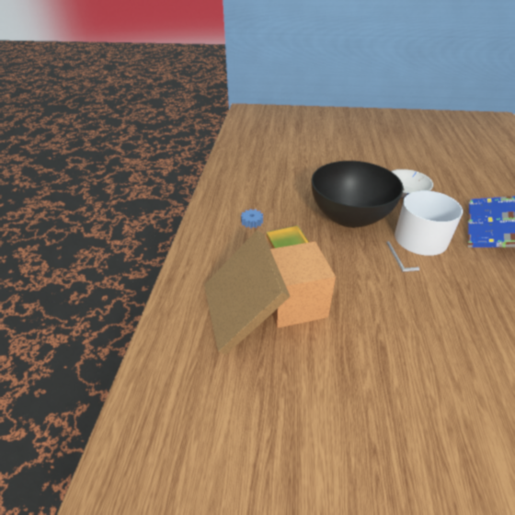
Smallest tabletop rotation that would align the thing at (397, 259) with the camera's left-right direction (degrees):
84
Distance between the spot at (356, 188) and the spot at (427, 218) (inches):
6.4
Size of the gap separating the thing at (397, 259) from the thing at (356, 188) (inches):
1.7
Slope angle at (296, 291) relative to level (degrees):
90
